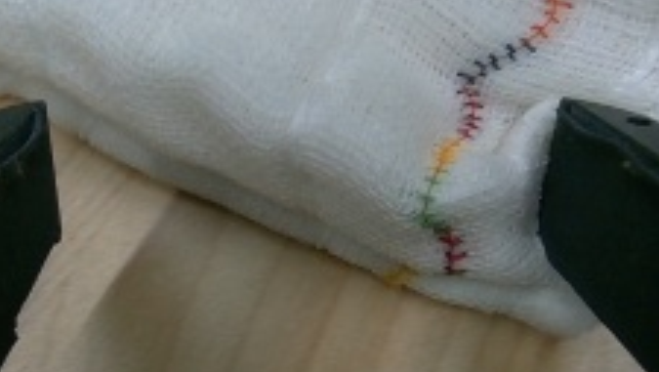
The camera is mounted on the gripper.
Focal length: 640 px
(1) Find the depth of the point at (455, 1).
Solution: 10.0 centimetres
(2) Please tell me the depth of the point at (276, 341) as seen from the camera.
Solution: 10.6 centimetres
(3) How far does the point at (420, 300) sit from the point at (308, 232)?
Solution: 2.2 centimetres
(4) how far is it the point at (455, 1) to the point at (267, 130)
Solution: 3.5 centimetres
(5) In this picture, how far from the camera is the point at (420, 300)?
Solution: 10.9 centimetres
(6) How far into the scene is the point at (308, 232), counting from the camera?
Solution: 11.0 centimetres
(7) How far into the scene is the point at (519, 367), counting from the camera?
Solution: 10.6 centimetres
